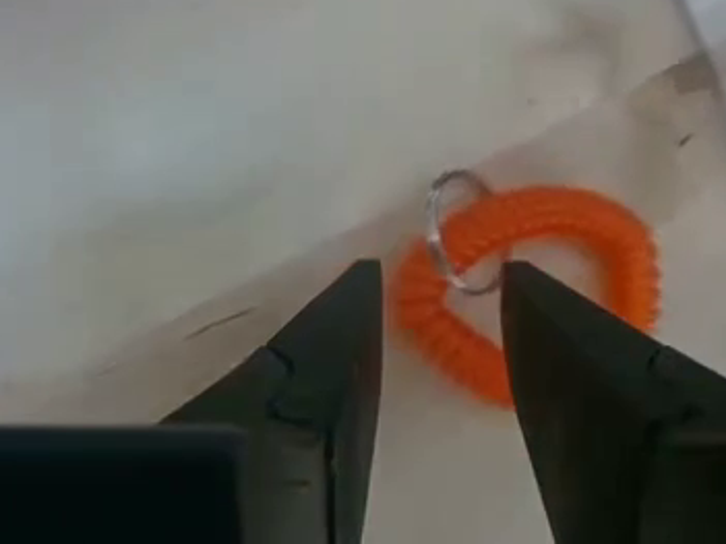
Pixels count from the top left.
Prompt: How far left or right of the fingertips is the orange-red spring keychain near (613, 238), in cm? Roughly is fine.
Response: About 4 cm to the right, I think.

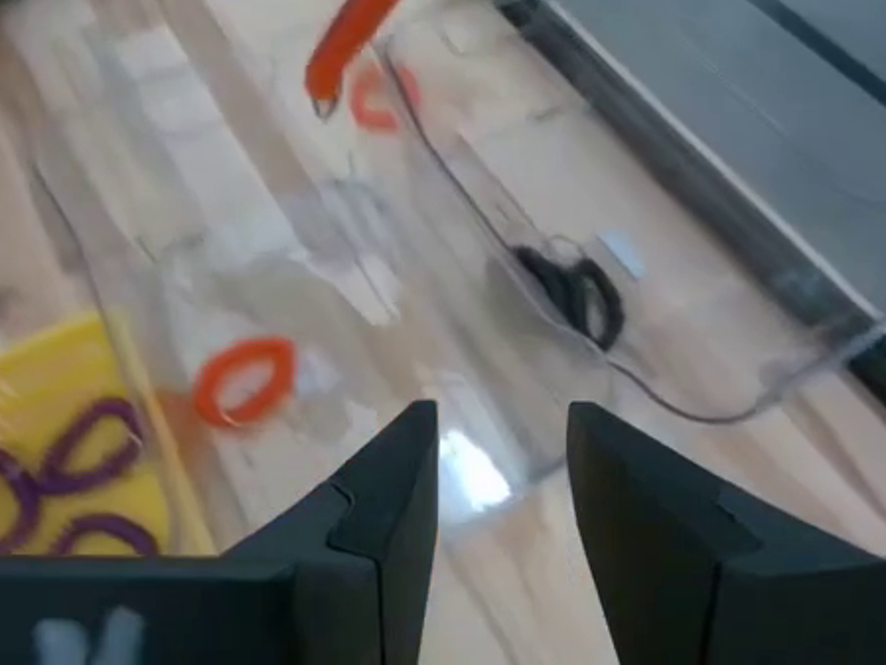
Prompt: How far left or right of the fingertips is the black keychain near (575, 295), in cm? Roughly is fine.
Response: About 6 cm to the right, I think.

